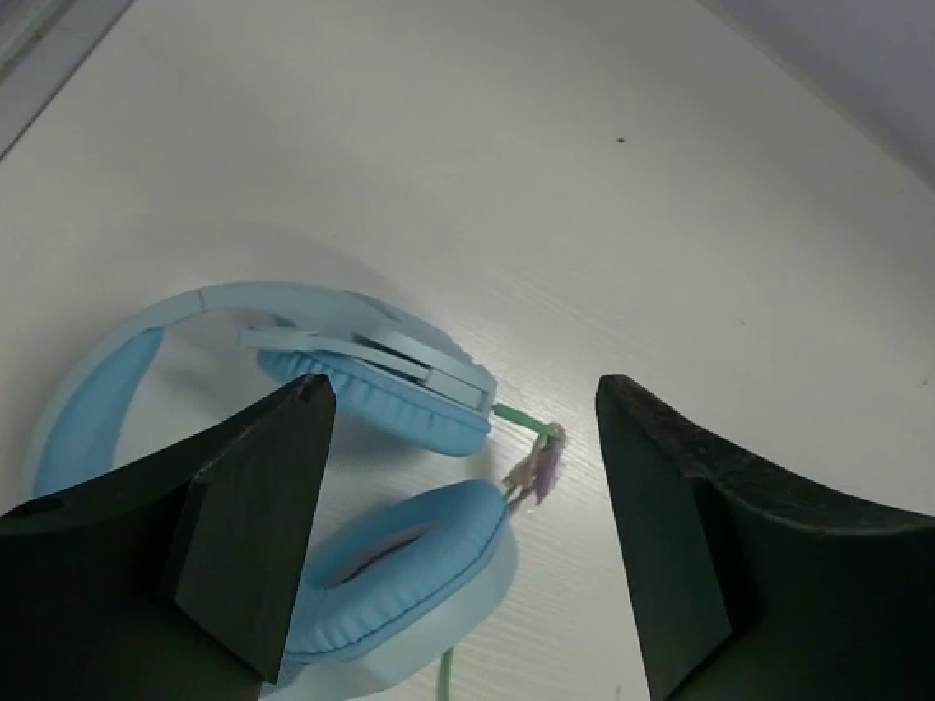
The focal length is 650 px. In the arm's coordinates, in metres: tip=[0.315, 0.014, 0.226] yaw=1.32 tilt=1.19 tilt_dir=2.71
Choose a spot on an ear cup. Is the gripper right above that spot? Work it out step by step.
Ear cup: pixel (392, 405)
Spot straight below the gripper: (314, 444)
Gap right in the picture ≈ 0.017 m
Gap up in the picture ≈ 0.011 m
Picture right, in the arm's axes = (cos(yaw), sin(yaw)) = (cos(1.32), sin(1.32)) = (0.248, 0.969)
Picture up, in the arm's axes = (-sin(yaw), cos(yaw)) = (-0.969, 0.248)
Move = gap right × picture right + gap up × picture up = 0.017 × (0.248, 0.969) + 0.011 × (-0.969, 0.248) = (-0.006, 0.019) m
New position = tip + move = (0.315, 0.014) + (-0.006, 0.019) = (0.309, 0.033) m
Length of the move = √((-0.006)² + 0.019²) = 0.01992 m
Lined up (within 0.02 m)? 0.01992 < 0.02, so yes
